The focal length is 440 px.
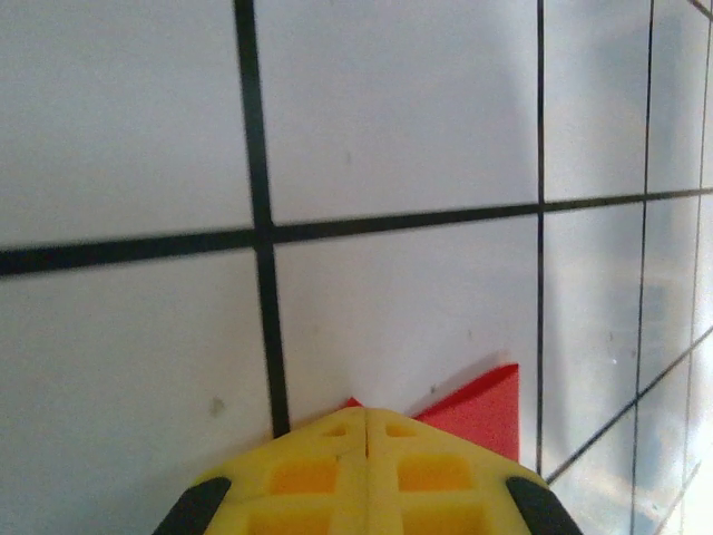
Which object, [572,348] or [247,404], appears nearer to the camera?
[247,404]

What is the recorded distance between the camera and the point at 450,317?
0.377 ft

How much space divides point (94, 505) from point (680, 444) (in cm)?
34.0

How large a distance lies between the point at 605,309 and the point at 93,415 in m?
0.186

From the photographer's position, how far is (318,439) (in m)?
0.076

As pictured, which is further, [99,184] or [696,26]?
[696,26]

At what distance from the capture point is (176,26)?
0.216 feet

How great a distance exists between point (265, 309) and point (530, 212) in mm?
95

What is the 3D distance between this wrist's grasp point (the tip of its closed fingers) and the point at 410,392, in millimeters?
18

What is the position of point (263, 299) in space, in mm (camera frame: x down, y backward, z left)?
(5, -79, 16)

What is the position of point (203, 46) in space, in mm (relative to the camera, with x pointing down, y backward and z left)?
(-35, -69, 24)

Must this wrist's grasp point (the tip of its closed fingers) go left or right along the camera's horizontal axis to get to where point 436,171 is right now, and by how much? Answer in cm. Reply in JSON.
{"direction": "right", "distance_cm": 1.8}

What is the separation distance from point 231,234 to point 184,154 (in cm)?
1.5

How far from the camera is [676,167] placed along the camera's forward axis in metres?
0.234

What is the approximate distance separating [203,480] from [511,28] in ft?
0.436

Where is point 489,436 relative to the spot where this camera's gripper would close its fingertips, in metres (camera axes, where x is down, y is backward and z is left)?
(0.014, -0.033, -0.038)

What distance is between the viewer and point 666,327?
244 mm

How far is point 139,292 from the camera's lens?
0.215ft

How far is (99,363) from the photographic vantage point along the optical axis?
0.206 feet

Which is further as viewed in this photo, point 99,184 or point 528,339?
point 528,339

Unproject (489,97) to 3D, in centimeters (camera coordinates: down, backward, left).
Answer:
(-4.7, -11.9, -3.7)

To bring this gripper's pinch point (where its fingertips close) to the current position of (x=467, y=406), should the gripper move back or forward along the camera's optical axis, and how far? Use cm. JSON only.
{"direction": "forward", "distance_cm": 2.3}

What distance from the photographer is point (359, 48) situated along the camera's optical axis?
0.290ft

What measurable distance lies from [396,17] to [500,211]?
59 millimetres

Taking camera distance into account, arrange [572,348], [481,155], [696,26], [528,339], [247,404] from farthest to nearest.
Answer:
[696,26] → [572,348] → [528,339] → [481,155] → [247,404]

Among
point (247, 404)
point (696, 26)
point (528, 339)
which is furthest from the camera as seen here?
point (696, 26)

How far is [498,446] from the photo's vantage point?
0.428 ft
